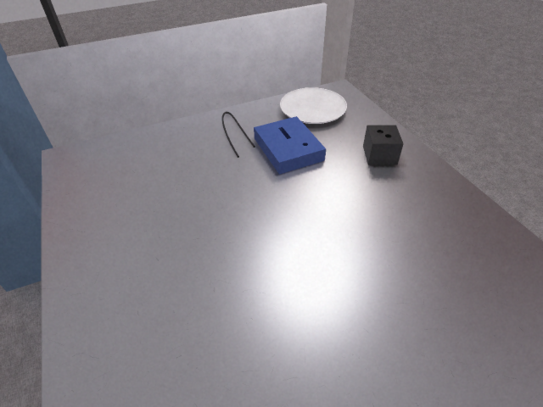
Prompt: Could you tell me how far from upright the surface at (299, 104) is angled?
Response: About 90°

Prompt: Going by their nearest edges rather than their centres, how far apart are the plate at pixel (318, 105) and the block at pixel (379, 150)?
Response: About 13 cm

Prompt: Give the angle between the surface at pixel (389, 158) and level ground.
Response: About 90°

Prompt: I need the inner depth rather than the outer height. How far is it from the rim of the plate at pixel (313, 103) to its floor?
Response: About 2 cm

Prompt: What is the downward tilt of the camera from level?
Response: About 45°

